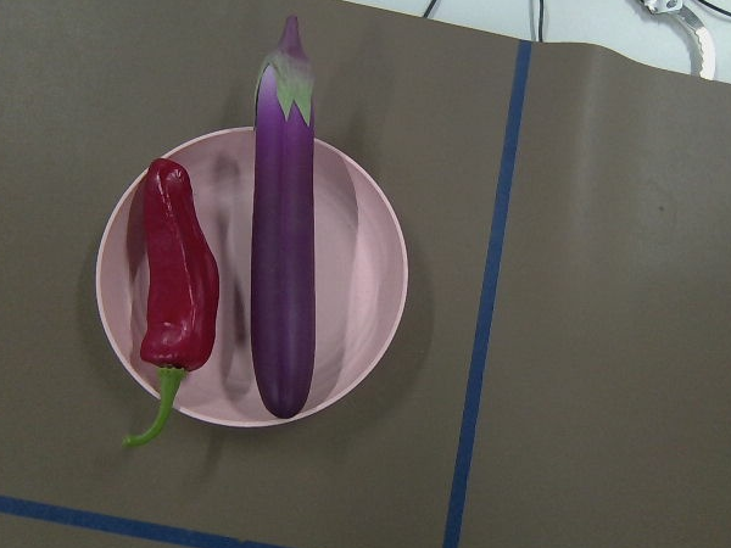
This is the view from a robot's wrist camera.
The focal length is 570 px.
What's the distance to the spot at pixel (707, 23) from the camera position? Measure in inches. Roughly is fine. Somewhere near 22 inches.
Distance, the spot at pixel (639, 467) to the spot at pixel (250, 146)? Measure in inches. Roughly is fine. Roughly 14 inches.
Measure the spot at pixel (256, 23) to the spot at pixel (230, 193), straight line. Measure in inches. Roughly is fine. Straight line: 5 inches.
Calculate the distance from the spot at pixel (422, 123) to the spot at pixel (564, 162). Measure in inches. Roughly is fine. They're about 4 inches apart.
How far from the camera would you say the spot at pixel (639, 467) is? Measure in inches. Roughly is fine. Around 15 inches.
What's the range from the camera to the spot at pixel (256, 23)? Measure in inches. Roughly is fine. I'd estimate 17 inches.
